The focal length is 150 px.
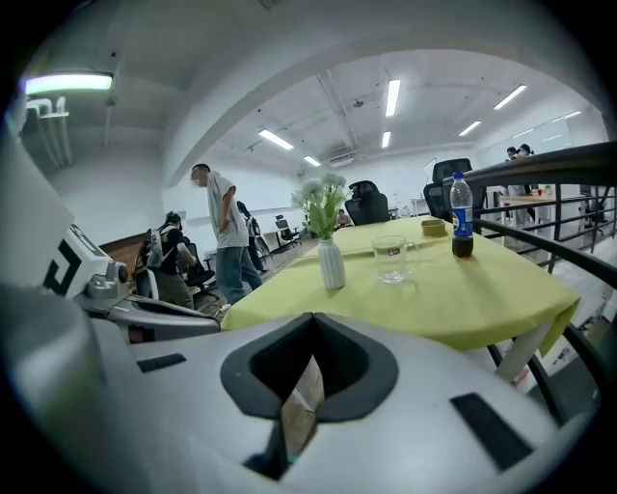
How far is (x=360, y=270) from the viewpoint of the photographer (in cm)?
41.8

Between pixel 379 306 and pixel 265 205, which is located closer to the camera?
pixel 379 306

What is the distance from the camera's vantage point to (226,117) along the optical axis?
3.527ft

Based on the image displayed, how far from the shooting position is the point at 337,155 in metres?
5.19

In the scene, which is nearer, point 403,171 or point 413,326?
point 413,326

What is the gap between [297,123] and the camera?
10.309ft

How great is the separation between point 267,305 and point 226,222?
110.7 centimetres

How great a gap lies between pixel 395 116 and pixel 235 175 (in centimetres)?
513.5

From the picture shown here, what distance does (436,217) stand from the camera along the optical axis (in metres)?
0.96

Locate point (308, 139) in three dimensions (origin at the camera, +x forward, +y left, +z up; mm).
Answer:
(4019, 161, 3219)

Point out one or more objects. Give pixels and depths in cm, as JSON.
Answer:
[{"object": "vase", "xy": [332, 265], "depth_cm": 34.1}]

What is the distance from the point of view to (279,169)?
509.4 cm

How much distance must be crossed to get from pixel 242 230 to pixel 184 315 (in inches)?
50.78

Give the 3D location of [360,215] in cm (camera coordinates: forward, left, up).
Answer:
(143.8, -48.1, 26.9)

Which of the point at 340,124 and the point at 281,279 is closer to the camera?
the point at 281,279

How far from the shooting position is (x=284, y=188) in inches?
209.77

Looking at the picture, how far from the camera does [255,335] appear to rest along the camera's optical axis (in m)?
0.07

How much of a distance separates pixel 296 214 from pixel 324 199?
562.2cm
